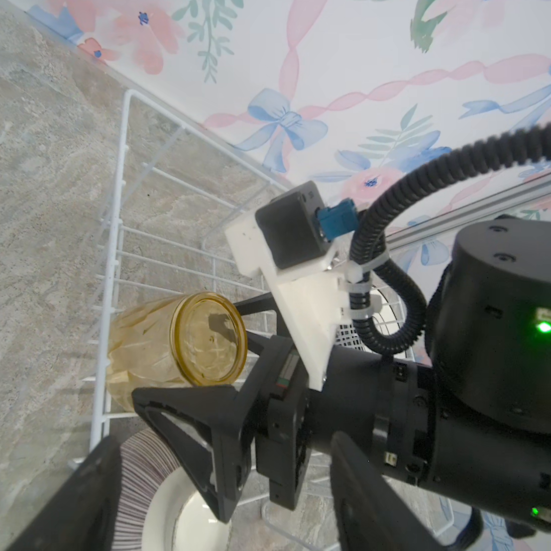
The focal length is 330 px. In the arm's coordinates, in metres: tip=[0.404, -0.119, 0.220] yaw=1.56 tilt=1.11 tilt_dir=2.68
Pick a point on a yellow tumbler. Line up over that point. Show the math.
Yellow tumbler: at (169, 341)
Going straight down, the gripper lands at: (23, 449)
Error right in the image: about 0.041 m
Error up in the image: about 0.055 m
Image right, in the arm's axes = (cos(yaw), sin(yaw)) = (cos(1.56), sin(1.56)) = (0.011, 1.000)
Image up, in the arm's axes = (-sin(yaw), cos(yaw)) = (-1.000, 0.011)
Move = error right * image right + error up * image up = 0.041 * (0.011, 1.000) + 0.055 * (-1.000, 0.011) = (-0.055, 0.042) m
Goal = tip + move = (0.404, -0.119) + (-0.055, 0.042) = (0.349, -0.077) m
Length of the move = sqrt((-0.055)^2 + 0.042^2) = 0.069 m
Lined up before moving (within 0.02 m)? 0.069 >= 0.02, so no
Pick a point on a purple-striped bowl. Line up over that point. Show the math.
Purple-striped bowl: at (150, 487)
Going straight down, the gripper lands at: (23, 449)
Error right in the image: about 0.064 m
Error up in the image: about -0.021 m
Image right, in the arm's axes = (cos(yaw), sin(yaw)) = (cos(1.56), sin(1.56)) = (0.011, 1.000)
Image up, in the arm's axes = (-sin(yaw), cos(yaw)) = (-1.000, 0.011)
Move = error right * image right + error up * image up = 0.064 * (0.011, 1.000) + (-0.021) * (-1.000, 0.011) = (0.022, 0.064) m
Goal = tip + move = (0.404, -0.119) + (0.022, 0.064) = (0.426, -0.055) m
Length of the move = sqrt(0.022^2 + 0.064^2) = 0.068 m
Lined up before moving (within 0.02 m)? 0.068 >= 0.02, so no
